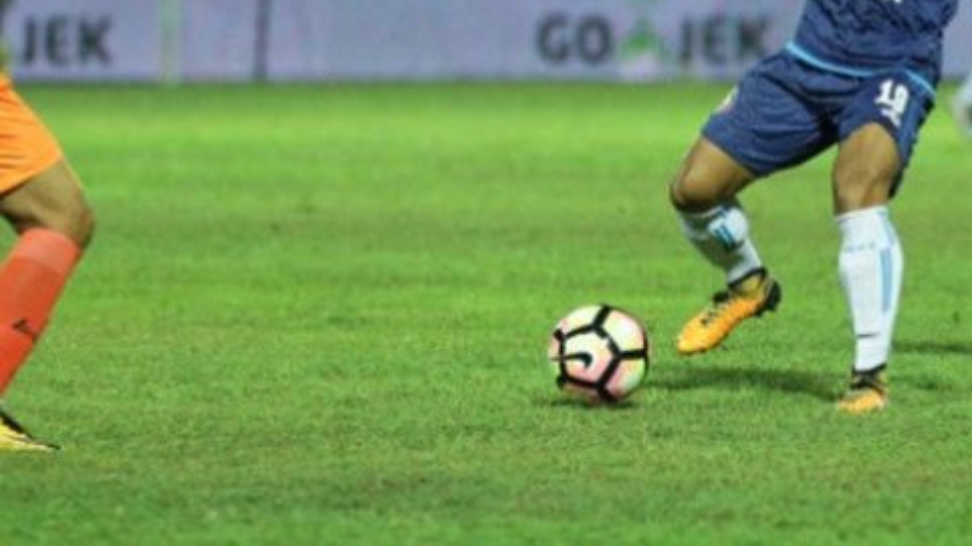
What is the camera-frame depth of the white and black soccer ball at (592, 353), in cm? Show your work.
Opposite edges: (547, 352), (649, 352)
Real size across the line of sight ≈ 28.5 cm
Size in the image = 649 - 547 = 102 px
Focal length ≈ 6640 px
Distance from the camera = focal length * real size / size in the image = 6640 * 28.5 / 102 = 1855.3 cm
